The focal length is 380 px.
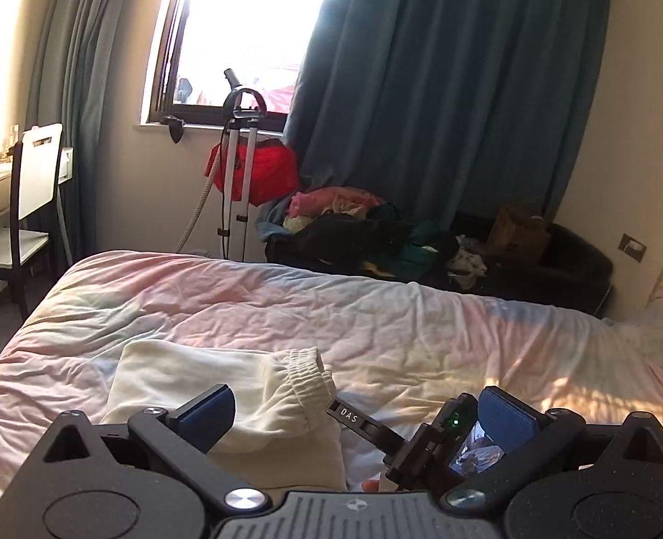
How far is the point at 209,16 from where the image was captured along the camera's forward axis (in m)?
1.62

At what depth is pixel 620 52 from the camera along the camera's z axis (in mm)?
1338

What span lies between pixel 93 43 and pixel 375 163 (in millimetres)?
1664

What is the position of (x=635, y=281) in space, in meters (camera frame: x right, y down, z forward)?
(1.340, 0.025, 1.283)

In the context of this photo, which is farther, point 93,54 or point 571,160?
point 571,160

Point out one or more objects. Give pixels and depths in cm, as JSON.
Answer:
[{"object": "bed", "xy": [405, 320], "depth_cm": 85.8}]

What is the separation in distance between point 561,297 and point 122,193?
223.1 cm

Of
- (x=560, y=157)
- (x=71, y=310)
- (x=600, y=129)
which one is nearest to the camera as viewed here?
(x=71, y=310)

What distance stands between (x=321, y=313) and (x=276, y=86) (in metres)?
1.44

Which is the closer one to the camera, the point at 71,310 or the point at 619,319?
the point at 71,310

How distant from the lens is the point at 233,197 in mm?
1532

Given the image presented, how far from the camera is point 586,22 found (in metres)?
1.43

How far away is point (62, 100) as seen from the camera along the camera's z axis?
147.7 centimetres

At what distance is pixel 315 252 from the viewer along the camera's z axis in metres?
1.44

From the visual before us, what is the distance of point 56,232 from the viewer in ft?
4.92

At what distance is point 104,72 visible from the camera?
4.969 feet

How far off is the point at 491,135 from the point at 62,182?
2.21 metres

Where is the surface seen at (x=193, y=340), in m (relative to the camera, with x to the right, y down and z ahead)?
(-0.259, 0.128, 0.667)
